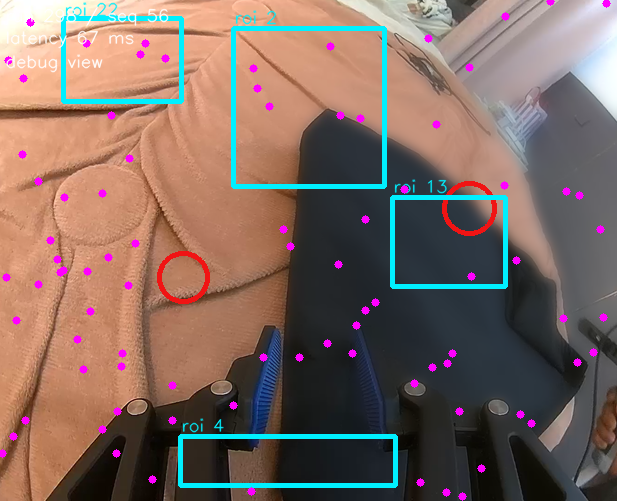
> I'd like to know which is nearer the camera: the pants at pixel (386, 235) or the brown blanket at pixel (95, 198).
the brown blanket
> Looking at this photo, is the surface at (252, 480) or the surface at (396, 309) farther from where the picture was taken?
the surface at (396, 309)
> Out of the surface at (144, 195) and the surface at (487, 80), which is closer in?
the surface at (144, 195)
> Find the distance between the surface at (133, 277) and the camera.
roughly 10.3 centimetres
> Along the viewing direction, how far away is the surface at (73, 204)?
roughly 10.1 centimetres
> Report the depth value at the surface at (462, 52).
roughly 103.8 centimetres
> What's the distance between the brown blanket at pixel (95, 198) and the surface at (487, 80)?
roughly 175.1 centimetres
